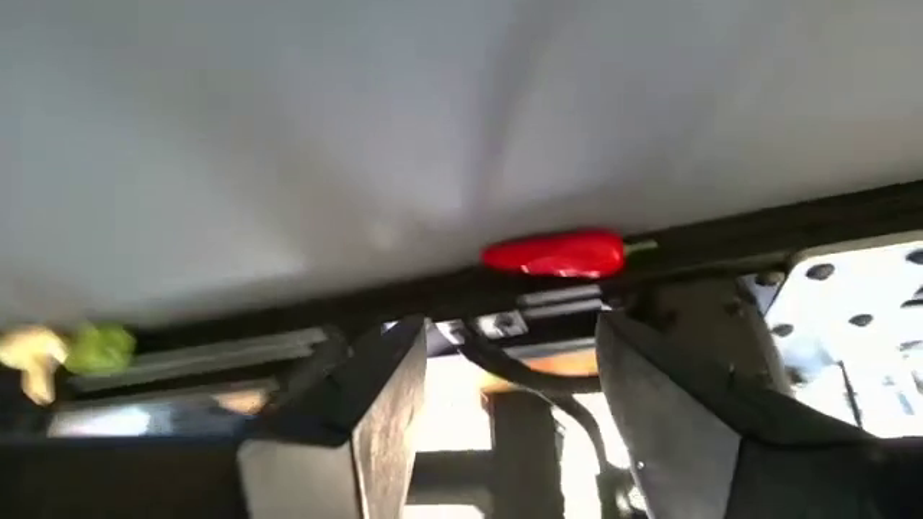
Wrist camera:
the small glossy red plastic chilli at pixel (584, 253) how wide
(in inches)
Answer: 0.6 in.
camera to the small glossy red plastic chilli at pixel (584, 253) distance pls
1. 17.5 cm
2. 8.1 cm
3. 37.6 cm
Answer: 1
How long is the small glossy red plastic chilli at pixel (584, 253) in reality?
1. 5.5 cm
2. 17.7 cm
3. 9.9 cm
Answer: 1
